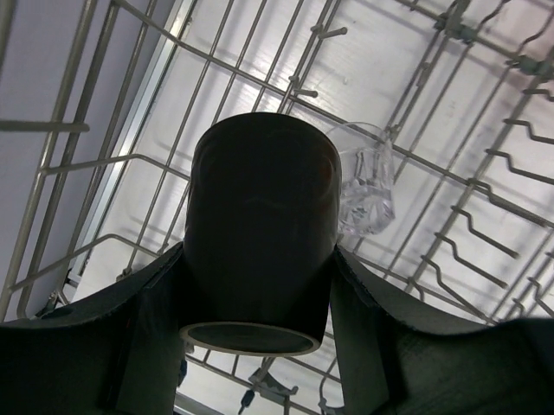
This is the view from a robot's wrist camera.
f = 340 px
**Question:** If you measured from the camera, would pixel (273, 136) or pixel (544, 290) be closer?
**Answer:** pixel (273, 136)

**Question:** Distance of pixel (319, 48) from the lens? (Unit: millimetres) Just the number.
**Answer:** 322

**Question:** does pixel (493, 127) exceed 770 mm in distance from the camera
(Y/N)
**Answer:** N

